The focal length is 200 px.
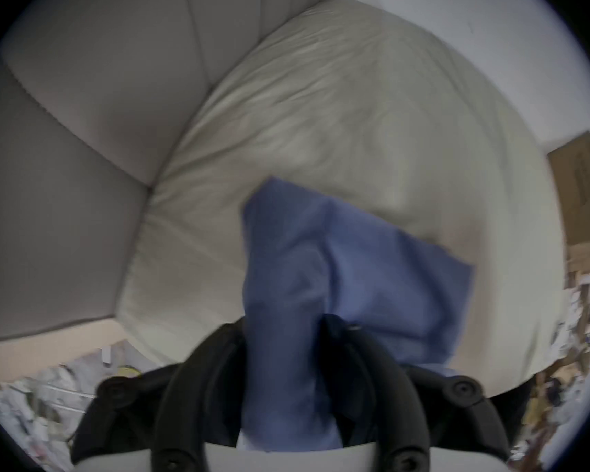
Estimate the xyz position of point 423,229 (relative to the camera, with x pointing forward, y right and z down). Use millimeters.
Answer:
(198, 151, -8)

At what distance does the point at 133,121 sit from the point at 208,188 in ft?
0.348

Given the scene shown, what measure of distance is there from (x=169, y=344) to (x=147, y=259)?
3.65 inches

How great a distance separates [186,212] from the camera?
0.175 m

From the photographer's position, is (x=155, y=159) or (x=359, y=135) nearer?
(x=155, y=159)

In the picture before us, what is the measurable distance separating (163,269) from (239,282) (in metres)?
0.081

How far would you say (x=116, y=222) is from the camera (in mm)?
139

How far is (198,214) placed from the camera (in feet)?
0.575

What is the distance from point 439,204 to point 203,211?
278mm

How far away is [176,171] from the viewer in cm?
17.9

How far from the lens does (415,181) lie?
20.7 cm

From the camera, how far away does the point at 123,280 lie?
6.40 inches

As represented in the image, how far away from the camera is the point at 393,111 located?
0.224 m

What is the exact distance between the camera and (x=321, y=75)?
0.222 metres

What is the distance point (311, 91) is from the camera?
0.214 m

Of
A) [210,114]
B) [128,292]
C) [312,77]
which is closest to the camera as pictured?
[128,292]

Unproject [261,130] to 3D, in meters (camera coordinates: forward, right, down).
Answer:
(0.196, -0.036, -0.117)

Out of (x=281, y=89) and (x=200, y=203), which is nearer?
(x=200, y=203)

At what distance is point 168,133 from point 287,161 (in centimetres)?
14.3

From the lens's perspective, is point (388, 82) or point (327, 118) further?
point (388, 82)

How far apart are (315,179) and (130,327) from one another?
263 millimetres

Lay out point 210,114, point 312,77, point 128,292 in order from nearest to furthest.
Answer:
point 128,292, point 210,114, point 312,77

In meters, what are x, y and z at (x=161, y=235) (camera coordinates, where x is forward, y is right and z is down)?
(0.169, -0.135, -0.001)
